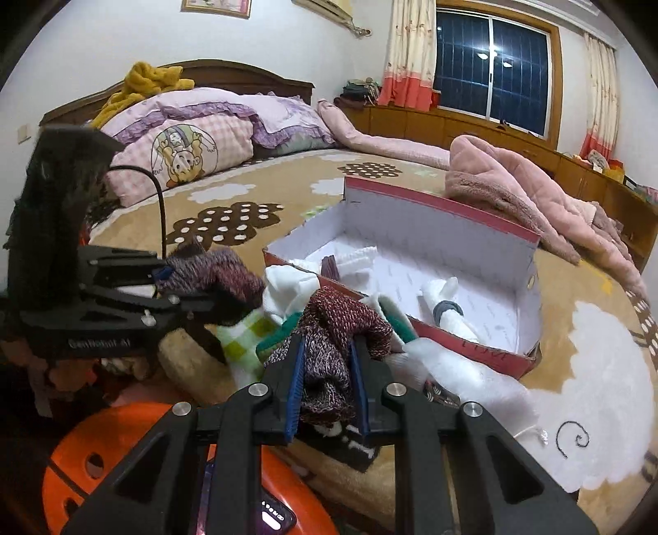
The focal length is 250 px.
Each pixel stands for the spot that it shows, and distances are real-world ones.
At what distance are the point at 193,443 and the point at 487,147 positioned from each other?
71.9cm

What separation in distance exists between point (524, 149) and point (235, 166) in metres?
2.255

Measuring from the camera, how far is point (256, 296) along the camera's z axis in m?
0.156

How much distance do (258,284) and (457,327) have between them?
6.37 inches

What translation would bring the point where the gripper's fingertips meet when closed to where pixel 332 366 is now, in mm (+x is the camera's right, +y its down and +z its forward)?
(0, 1, -27)

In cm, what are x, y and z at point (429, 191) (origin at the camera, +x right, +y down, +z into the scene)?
(28.4, -24.1, 64.6)

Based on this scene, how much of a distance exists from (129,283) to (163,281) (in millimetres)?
32

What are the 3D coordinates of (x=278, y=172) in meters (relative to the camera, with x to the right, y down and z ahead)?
(-0.171, -0.352, 0.792)

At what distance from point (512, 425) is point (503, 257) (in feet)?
0.674

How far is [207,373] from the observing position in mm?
195

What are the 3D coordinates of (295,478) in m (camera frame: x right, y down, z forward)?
(-0.025, 0.147, 0.142)

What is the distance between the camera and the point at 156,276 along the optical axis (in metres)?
0.151

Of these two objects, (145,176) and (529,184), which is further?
(145,176)

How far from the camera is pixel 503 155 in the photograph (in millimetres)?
472

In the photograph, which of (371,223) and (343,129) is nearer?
(371,223)

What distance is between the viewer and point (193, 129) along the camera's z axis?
650mm

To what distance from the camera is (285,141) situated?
38.88 inches

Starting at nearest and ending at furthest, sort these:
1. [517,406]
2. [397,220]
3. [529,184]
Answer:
[517,406]
[397,220]
[529,184]

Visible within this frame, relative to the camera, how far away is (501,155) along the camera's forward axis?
47.4 cm

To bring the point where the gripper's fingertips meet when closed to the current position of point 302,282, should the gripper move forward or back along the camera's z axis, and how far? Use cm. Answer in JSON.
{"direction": "forward", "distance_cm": 6.9}

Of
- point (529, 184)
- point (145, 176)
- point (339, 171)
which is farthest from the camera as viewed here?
point (339, 171)

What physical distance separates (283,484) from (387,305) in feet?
0.491

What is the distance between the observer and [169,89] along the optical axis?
60.8 centimetres

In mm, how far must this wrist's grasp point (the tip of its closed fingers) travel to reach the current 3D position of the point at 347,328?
22

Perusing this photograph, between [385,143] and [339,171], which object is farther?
[385,143]

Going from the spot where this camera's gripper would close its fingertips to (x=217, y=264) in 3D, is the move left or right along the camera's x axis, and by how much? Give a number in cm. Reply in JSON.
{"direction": "left", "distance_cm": 7.2}

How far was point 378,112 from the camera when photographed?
6.804 feet
